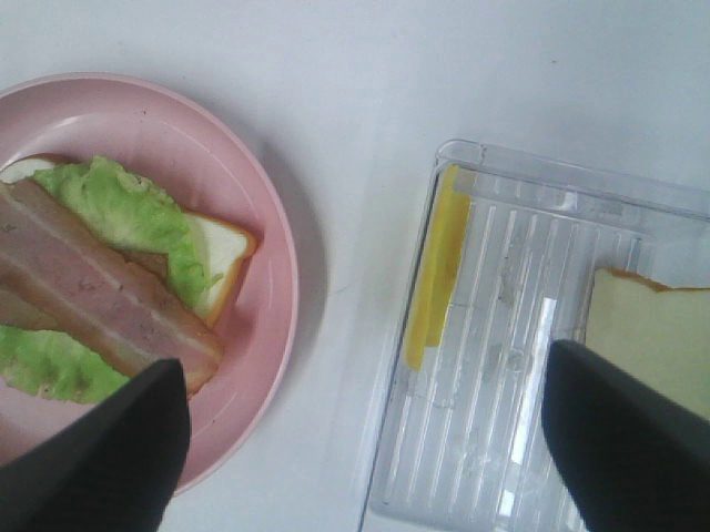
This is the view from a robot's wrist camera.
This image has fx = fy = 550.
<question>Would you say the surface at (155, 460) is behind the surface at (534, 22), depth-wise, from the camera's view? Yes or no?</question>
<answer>no</answer>
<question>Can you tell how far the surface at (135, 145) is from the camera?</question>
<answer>It's 28.6 centimetres away.</answer>
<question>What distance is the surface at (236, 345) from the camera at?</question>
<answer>It's 28.7 centimetres away.</answer>
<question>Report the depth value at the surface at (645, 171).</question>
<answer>29.1 centimetres, roughly.</answer>
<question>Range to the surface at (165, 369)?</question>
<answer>Somewhere near 10.9 centimetres.</answer>
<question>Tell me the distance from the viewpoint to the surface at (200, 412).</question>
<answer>Estimated at 28.7 centimetres.</answer>
